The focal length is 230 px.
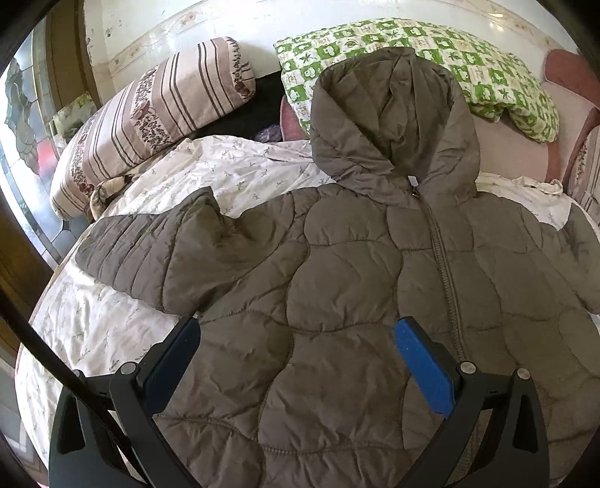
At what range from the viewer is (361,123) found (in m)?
0.31

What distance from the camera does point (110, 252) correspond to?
0.975 ft

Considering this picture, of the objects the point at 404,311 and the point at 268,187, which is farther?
the point at 268,187

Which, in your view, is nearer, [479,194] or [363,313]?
[363,313]

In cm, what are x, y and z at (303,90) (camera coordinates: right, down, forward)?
(1.0, -31.0, 36.7)

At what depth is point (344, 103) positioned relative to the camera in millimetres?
300

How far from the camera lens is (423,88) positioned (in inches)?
10.40

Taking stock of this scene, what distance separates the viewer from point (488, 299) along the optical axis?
0.17 meters

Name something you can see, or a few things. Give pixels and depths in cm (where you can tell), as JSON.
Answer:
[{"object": "grey-brown quilted hooded jacket", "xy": [356, 263], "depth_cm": 22.3}, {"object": "bed", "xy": [93, 330]}]

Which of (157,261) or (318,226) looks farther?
(318,226)

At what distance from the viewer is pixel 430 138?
1.027 feet

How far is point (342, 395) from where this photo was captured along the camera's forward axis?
0.13 meters

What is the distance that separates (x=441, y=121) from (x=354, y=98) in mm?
152

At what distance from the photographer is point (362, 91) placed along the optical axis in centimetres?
28.5

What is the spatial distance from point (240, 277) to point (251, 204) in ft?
0.62

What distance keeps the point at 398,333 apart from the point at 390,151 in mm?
336

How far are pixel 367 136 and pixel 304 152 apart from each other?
0.520 feet

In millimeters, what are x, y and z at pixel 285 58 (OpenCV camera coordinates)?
(-27, -409, 365)
